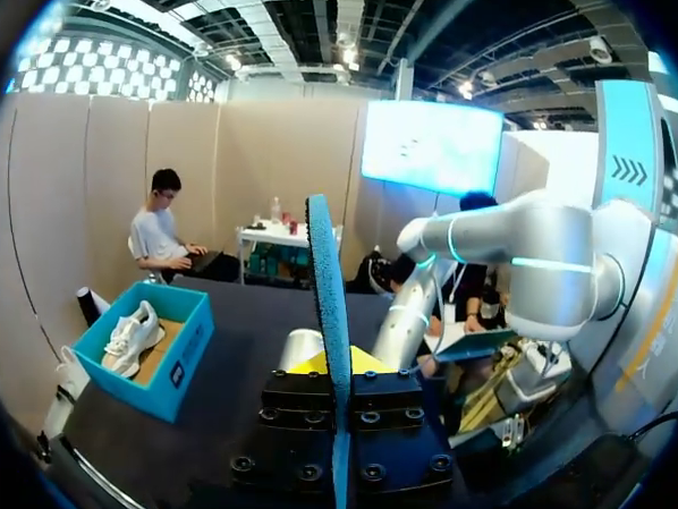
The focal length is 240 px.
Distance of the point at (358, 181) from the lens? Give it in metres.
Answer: ~2.11 m
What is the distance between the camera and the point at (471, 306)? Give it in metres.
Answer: ~1.20 m
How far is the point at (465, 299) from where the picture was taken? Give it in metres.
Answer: ~1.21 m
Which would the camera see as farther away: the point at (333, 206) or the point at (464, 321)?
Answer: the point at (333, 206)
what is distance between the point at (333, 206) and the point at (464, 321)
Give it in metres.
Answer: ~1.53 m
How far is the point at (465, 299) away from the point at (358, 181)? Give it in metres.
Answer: ~1.39 m
